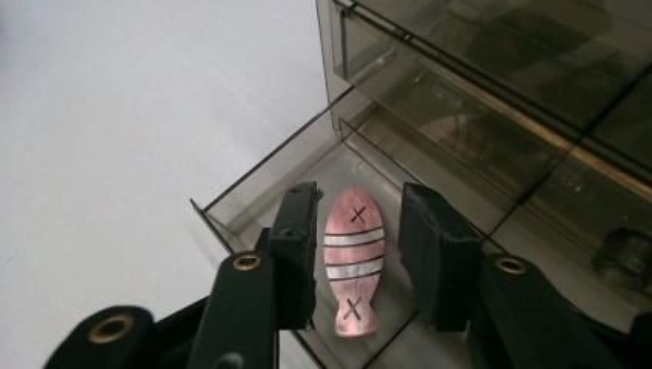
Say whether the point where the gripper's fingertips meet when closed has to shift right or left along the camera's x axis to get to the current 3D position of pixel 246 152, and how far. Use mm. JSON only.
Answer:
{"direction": "left", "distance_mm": 47}

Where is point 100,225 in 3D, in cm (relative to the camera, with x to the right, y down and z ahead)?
(-10.3, 1.9, 15.2)

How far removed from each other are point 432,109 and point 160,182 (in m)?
0.127

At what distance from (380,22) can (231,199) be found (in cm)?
7.7

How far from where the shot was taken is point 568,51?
62mm

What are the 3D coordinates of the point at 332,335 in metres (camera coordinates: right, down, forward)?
(0.002, 0.049, 0.107)

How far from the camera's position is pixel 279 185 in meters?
0.141

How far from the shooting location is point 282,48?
0.191m

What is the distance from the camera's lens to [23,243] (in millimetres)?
152

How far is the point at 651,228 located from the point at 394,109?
72 millimetres

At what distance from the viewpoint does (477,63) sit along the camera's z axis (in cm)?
7.9

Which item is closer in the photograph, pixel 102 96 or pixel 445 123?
pixel 445 123

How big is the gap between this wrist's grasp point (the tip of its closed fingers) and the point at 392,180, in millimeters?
40

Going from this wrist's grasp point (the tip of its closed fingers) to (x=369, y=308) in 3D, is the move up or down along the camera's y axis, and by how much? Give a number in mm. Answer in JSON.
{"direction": "down", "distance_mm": 35}

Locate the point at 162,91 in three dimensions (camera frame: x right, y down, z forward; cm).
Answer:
(-9.1, -5.2, 18.6)

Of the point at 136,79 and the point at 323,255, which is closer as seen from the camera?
the point at 323,255

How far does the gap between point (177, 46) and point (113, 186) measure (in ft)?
0.313

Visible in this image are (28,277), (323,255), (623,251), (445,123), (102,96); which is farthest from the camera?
(102,96)

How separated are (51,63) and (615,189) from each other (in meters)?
0.282

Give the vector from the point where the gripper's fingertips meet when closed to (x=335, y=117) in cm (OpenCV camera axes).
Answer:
(-0.4, -3.4, 2.5)

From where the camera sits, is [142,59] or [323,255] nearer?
[323,255]

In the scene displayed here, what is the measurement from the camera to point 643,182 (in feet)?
0.217

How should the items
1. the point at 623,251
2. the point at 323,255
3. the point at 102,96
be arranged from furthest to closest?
the point at 102,96, the point at 323,255, the point at 623,251

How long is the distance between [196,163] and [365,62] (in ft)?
0.317

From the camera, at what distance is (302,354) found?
119 mm

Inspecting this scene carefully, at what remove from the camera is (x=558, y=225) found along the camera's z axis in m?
0.089

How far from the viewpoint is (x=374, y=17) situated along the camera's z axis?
0.094 meters
